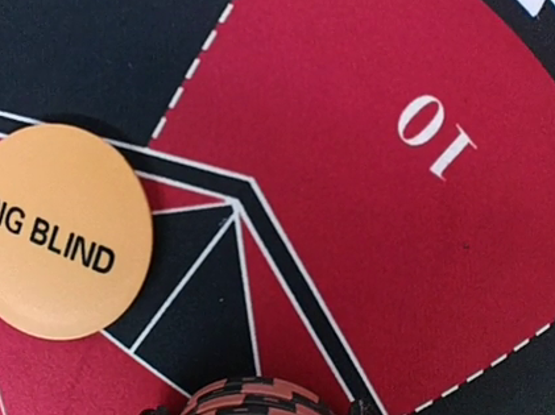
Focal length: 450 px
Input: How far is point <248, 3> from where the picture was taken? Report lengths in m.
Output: Roughly 0.096 metres
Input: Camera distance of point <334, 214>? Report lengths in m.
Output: Roughly 0.099 metres
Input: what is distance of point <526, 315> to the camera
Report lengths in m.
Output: Roughly 0.103 metres
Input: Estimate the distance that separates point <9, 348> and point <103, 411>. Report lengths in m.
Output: Roughly 0.028 metres
